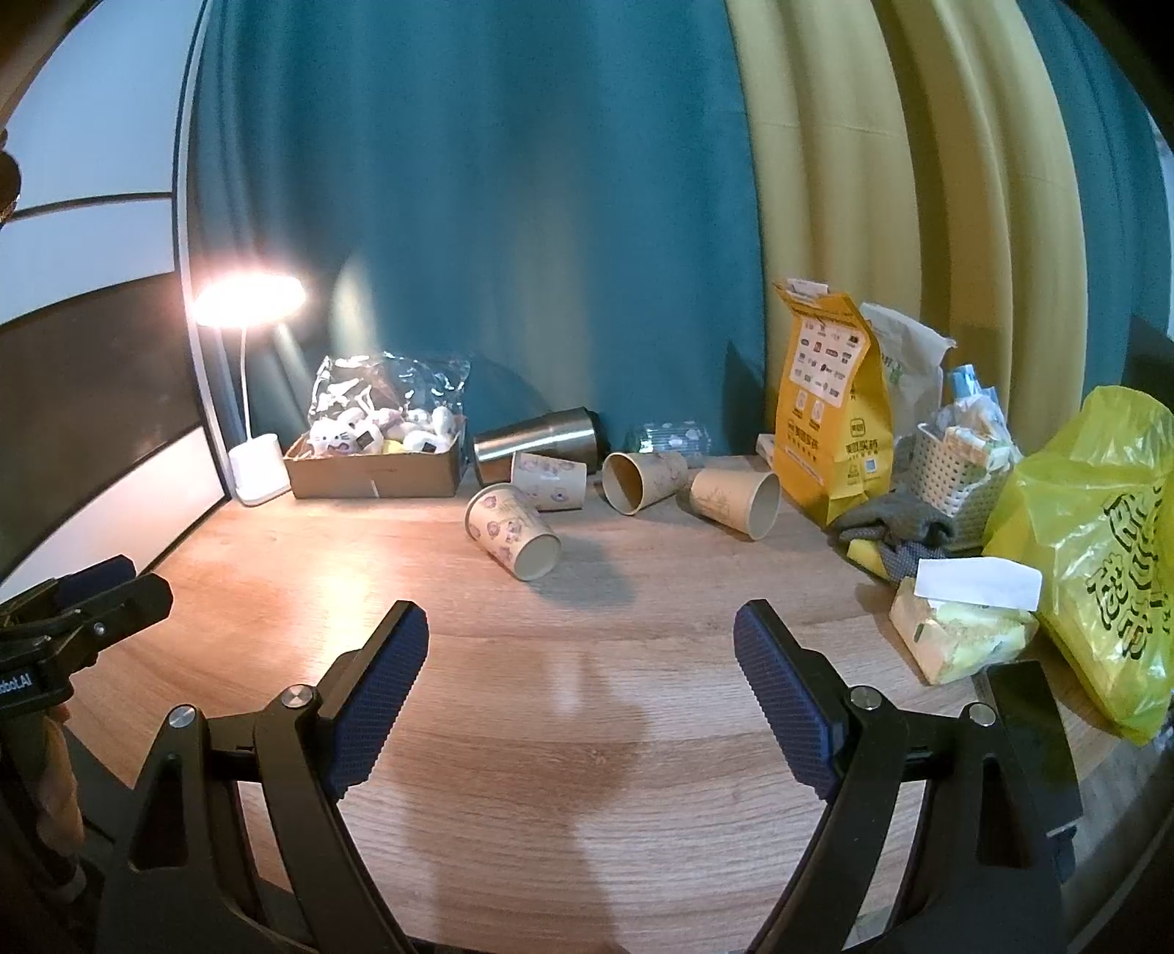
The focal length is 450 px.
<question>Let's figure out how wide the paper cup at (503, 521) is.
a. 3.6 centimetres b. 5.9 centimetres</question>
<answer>b</answer>
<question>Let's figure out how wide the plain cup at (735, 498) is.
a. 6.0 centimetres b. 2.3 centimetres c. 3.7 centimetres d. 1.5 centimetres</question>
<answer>a</answer>
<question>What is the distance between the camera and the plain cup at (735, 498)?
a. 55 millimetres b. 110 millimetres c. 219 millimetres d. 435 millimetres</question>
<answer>d</answer>
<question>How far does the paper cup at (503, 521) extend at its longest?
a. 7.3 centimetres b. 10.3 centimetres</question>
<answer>b</answer>
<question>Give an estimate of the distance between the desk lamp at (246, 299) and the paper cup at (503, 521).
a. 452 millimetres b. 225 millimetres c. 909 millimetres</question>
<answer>a</answer>
